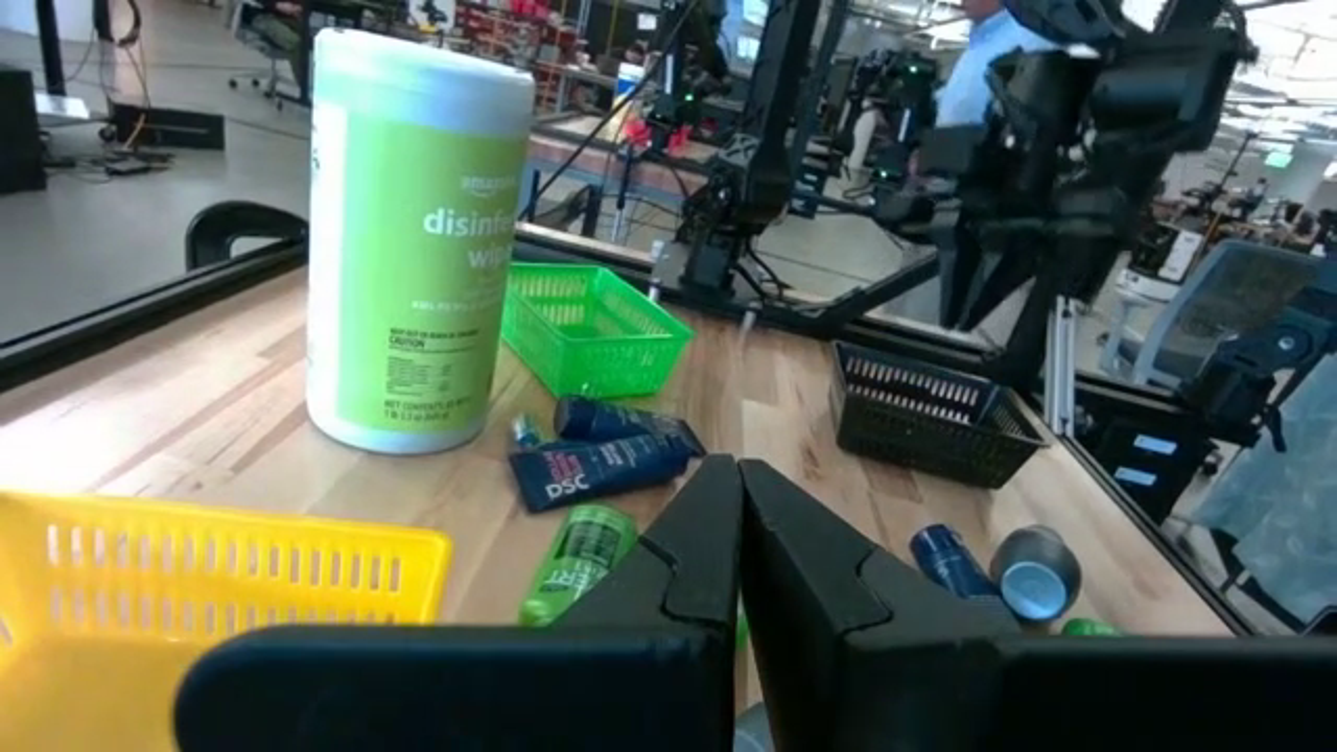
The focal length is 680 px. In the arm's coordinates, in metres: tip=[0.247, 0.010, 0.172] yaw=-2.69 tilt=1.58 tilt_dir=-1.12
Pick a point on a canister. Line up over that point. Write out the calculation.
Canister: pixel (412, 241)
Spot straight below the gripper: below the image
Gap right in the image ≈ -0.138 m
Gap up in the image ≈ 0.245 m
Image right, in the arm's axes = (cos(yaw), sin(yaw)) = (cos(-2.69), sin(-2.69)) = (-0.900, -0.436)
Image up, in the arm's axes = (-sin(yaw), cos(yaw)) = (0.436, -0.900)
Move = gap right × image right + gap up × image up = -0.138 × (-0.900, -0.436) + 0.245 × (0.436, -0.900) = (0.231, -0.160) m
Target = tip + move = (0.247, 0.010) + (0.231, -0.160) = (0.478, -0.150) m
Length of the move = √(0.231² + (-0.160)²) = 0.281 m
Lined up before the move (within 0.02 m)? 0.281 ≥ 0.02, so no
